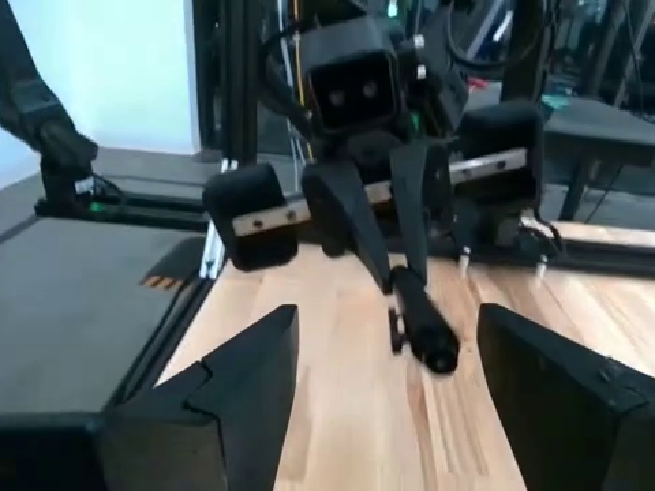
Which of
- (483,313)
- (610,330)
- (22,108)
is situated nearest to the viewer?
(483,313)

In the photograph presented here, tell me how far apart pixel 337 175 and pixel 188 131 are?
11.910 feet

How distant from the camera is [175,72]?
3.362 meters

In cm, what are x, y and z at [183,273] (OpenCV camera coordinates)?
(-17.1, 3.3, 54.0)

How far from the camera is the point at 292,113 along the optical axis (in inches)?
21.14

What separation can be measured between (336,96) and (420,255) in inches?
4.07

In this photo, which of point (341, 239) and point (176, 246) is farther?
point (176, 246)

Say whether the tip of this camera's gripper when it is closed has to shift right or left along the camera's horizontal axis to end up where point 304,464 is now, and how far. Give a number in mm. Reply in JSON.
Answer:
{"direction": "left", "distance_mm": 32}

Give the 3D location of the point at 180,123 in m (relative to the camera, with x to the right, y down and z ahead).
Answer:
(-1.148, -0.961, 3.539)

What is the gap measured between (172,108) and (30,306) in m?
2.272

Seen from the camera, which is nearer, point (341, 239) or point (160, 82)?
point (341, 239)

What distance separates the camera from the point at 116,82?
11.109ft

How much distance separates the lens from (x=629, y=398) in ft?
0.195

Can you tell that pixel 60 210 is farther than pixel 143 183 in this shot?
No

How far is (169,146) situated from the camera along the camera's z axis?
3625mm

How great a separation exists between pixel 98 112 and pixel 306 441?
3.788 m

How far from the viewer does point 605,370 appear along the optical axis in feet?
0.225

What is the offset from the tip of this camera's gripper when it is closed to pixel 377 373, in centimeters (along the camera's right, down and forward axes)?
(2.9, 9.8, 29.4)

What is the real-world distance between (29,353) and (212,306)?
4.125 ft

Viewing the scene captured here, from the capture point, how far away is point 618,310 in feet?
1.706

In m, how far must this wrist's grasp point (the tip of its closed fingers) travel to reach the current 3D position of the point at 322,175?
0.132

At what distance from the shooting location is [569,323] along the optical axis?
1.608 ft

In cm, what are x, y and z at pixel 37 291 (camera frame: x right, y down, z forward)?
(-107.4, 17.0, 169.2)

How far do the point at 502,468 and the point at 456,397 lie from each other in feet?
0.234

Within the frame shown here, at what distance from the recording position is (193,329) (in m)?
0.439

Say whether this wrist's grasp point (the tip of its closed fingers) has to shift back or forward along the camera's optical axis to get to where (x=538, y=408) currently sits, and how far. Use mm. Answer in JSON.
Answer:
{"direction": "back", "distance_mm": 32}

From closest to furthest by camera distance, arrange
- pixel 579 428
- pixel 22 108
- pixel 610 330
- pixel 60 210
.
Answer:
pixel 579 428 → pixel 610 330 → pixel 22 108 → pixel 60 210
